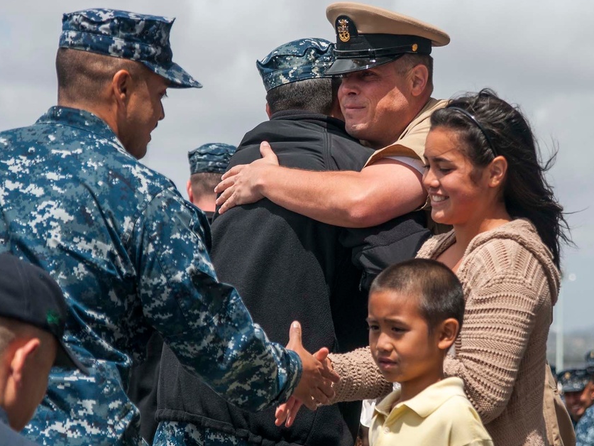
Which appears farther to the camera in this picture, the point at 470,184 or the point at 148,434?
the point at 148,434

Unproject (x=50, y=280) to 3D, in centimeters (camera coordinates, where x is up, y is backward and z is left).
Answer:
(-14, -251, 60)

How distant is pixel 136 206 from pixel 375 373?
132 cm

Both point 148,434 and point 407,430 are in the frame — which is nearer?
point 407,430

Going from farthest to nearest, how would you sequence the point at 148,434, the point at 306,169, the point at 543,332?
1. the point at 148,434
2. the point at 306,169
3. the point at 543,332

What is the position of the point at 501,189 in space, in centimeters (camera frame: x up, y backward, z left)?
(12, -383, -76)

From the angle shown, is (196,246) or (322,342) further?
(322,342)

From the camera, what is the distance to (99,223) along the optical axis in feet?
9.86

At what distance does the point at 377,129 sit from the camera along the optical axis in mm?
4505

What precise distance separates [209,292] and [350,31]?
1.85 metres

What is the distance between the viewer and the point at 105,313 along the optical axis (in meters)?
3.05

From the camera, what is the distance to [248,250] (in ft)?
13.9

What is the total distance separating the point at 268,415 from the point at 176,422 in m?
0.40

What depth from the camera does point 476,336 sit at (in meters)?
3.51

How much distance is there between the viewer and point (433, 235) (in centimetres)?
423

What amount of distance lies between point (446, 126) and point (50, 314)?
74.5 inches

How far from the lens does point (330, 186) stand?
4079 mm

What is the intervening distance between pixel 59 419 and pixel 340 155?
192 cm

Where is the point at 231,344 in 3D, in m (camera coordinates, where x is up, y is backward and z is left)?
(-0.39, -3.25, 0.21)

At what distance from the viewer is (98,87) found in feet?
10.8

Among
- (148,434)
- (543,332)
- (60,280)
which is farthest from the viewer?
(148,434)

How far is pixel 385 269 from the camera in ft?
12.0

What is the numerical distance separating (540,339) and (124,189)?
1572 mm
